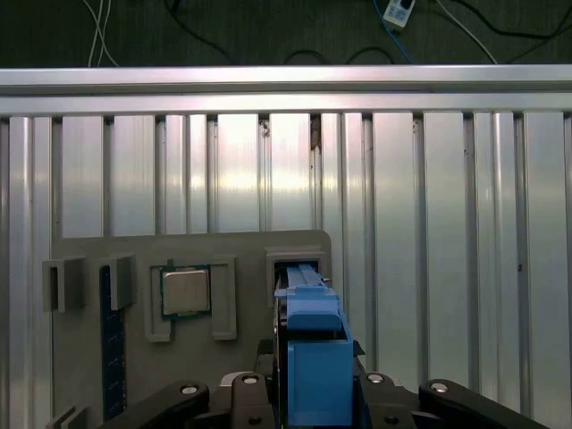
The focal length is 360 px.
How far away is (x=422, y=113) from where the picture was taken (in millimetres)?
278

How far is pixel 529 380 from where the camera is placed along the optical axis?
272mm

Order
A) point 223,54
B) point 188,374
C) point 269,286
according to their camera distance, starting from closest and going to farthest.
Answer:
point 269,286, point 188,374, point 223,54

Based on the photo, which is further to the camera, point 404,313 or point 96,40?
point 96,40

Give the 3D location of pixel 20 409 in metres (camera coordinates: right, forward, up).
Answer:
(-0.200, 0.266, -0.145)

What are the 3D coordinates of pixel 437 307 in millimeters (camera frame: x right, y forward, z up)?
(119, 273, -69)

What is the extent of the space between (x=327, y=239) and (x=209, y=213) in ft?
0.304

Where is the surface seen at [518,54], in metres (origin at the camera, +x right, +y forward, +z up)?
(0.769, 1.147, 0.538)

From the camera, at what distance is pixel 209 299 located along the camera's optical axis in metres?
0.256

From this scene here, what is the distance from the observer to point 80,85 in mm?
271

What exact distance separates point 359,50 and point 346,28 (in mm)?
84

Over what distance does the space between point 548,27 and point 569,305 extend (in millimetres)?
1289

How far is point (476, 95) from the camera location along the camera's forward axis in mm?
275

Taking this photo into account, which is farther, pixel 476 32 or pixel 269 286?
pixel 476 32

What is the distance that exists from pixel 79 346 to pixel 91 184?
0.398 ft

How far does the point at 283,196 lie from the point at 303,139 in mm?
46

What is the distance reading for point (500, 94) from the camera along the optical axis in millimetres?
275

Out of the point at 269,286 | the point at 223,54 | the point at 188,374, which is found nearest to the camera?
the point at 269,286

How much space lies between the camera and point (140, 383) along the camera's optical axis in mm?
259

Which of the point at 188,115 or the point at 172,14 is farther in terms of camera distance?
the point at 172,14

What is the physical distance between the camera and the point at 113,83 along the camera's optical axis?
0.271m

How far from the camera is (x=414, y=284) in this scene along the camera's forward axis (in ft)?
0.895
